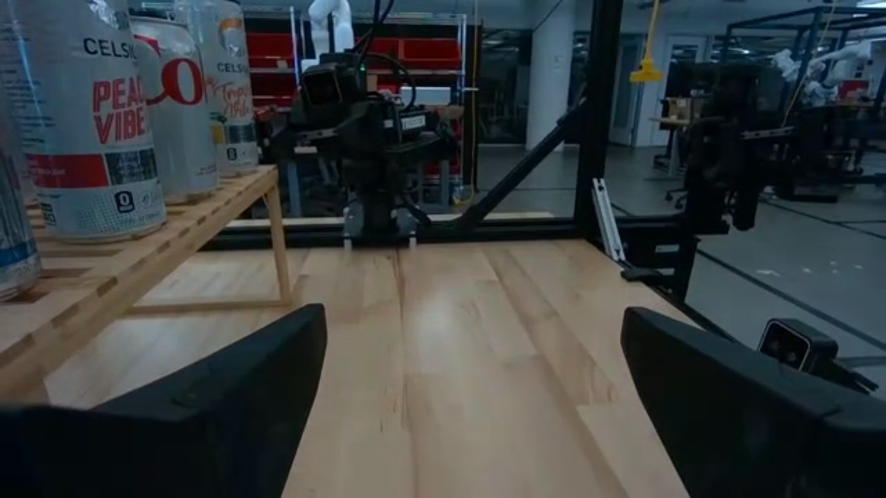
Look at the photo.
What's the distance from the claw tips to the tall white can at (231, 96)?
397 mm

